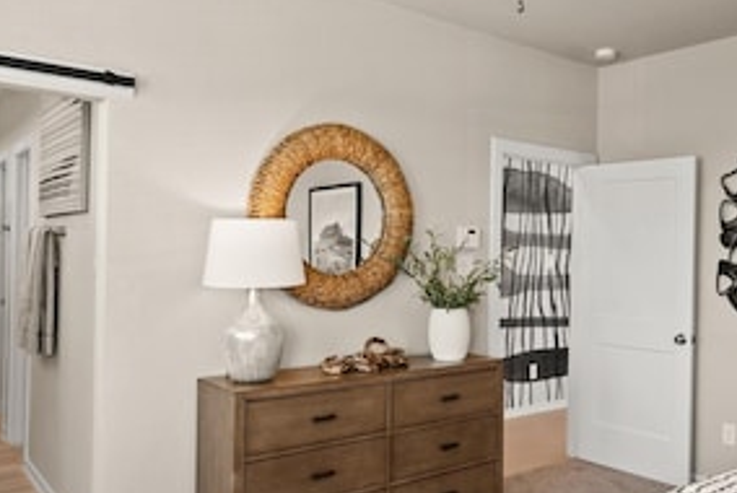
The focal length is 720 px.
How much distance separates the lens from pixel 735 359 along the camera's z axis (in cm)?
387

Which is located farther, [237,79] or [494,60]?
[494,60]

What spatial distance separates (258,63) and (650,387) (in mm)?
2901

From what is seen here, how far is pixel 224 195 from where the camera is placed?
333 centimetres

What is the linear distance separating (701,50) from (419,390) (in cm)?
266

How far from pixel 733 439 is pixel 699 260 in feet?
3.42

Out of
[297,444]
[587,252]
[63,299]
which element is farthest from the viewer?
[587,252]

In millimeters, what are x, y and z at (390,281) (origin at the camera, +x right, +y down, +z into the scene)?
(135, 183, 3788)

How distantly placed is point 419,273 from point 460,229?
411 mm

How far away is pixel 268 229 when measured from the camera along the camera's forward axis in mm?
3076

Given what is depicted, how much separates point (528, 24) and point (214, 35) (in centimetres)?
173

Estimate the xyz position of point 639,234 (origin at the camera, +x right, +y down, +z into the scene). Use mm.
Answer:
(1702, -73, 4319)

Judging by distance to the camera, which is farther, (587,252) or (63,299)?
(587,252)

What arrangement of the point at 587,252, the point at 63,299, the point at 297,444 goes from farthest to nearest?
the point at 587,252
the point at 63,299
the point at 297,444

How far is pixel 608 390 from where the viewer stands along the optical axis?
14.6 ft

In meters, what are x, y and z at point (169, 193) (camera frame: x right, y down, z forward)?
(-0.81, -0.22, 3.21)

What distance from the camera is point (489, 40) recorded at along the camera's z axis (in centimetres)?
423

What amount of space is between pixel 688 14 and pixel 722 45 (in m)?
0.54

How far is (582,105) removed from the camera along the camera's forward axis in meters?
4.69

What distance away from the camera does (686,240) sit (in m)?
4.03

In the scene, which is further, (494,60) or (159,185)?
(494,60)

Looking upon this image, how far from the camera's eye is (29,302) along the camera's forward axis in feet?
13.7

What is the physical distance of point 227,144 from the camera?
3334 mm
